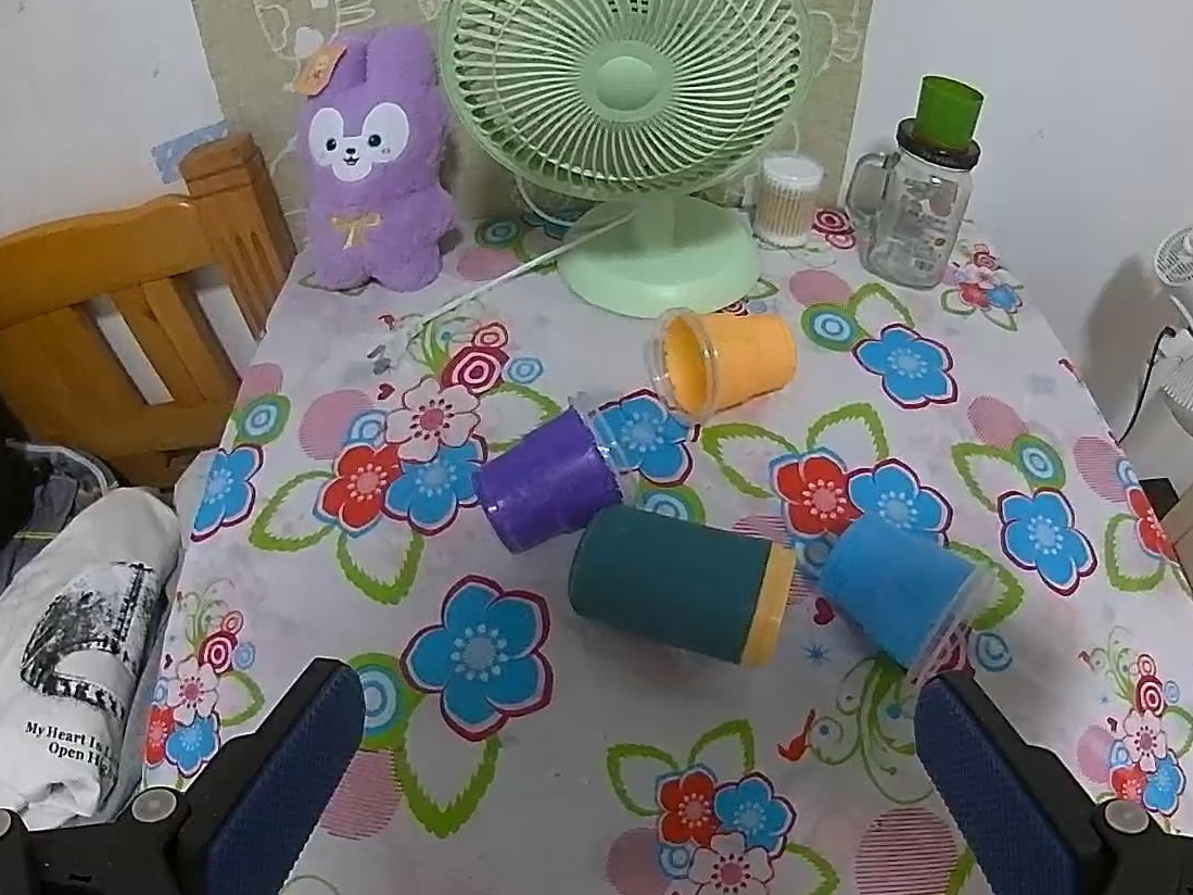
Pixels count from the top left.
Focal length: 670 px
Need depth of the orange cup at (727,360) from the camera. Report lengths in inches. Return JSON. Answer: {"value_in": 16.3}
Need depth of the purple plush rabbit at (375,162) from the camera. Report lengths in inches. Return JSON. Answer: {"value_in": 18.4}
Need depth of the cotton swab jar at (787,200) from the camera. Report lengths in inches. Return JSON. Answer: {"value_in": 21.6}
Need depth of the green desk fan at (630,97) from the camera. Report lengths in inches. Return JSON. Answer: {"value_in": 13.1}
Need depth of the blue cup at (901,585) from the camera. Report lengths in inches. Return JSON. Answer: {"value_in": 12.5}
Need depth of the purple cup at (548,493) from the camera. Report lengths in inches. Return JSON. Answer: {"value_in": 14.2}
Exceeds 2 inches in width: the orange cup at (727,360)? Return JSON. Answer: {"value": true}
Please, the length of the orange cup at (727,360)? Report lengths in inches. Return JSON. Answer: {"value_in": 3.8}
